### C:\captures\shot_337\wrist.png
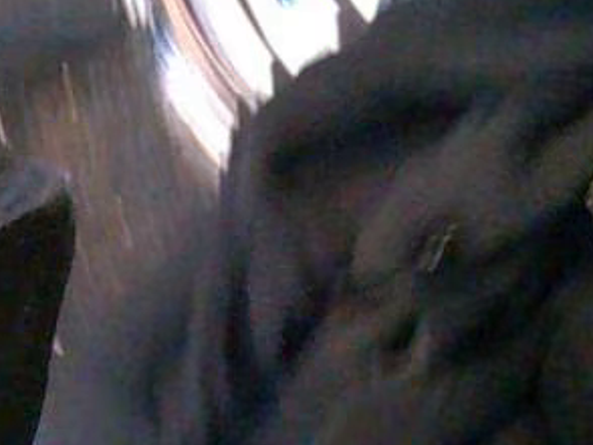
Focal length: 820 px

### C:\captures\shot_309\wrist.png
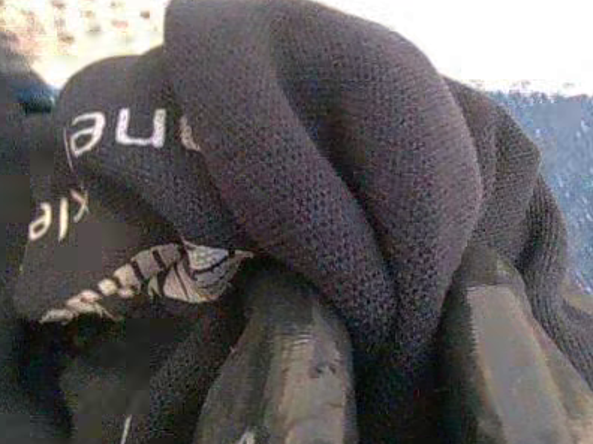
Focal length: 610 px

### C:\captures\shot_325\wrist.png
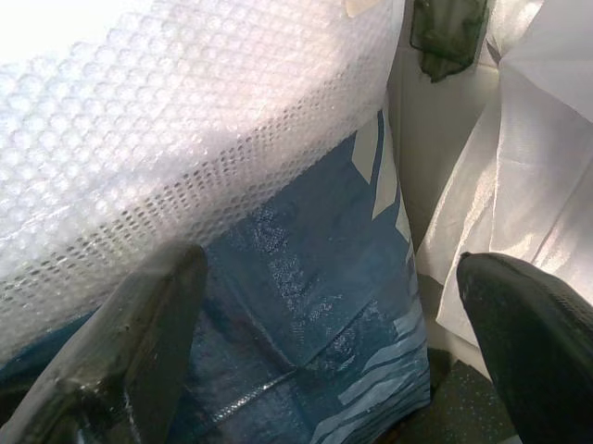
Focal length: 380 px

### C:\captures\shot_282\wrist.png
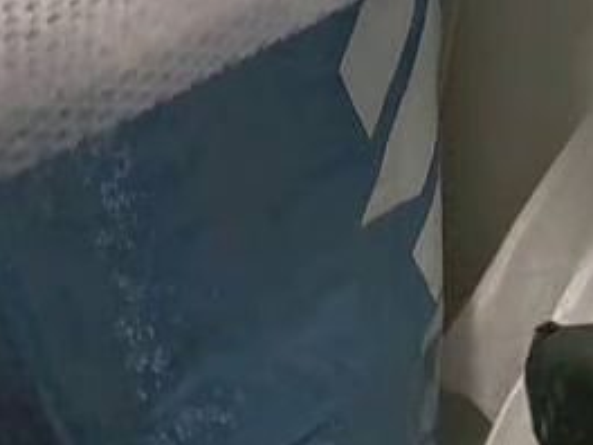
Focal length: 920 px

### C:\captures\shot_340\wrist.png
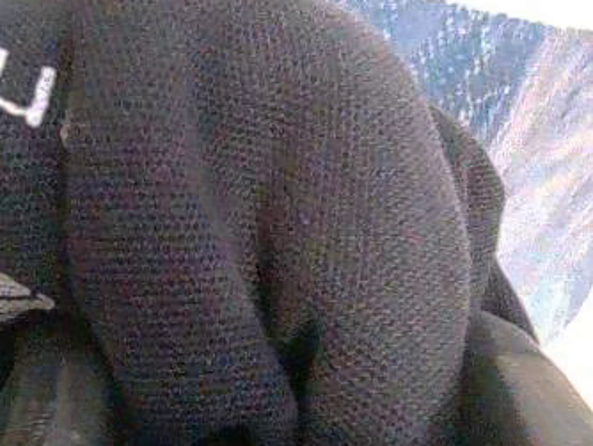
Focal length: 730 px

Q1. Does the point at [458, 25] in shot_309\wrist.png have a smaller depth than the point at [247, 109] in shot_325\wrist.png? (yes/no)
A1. Yes.

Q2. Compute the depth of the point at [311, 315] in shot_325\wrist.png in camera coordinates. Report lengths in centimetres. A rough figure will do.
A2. 41 cm.

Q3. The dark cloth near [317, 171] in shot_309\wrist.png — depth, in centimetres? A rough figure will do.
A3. 8 cm.

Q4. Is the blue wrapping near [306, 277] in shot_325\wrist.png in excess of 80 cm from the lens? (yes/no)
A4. No.

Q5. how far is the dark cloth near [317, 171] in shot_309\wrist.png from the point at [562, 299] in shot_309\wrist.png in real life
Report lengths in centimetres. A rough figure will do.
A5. 4 cm.

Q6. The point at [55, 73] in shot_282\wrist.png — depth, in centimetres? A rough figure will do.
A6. 28 cm.

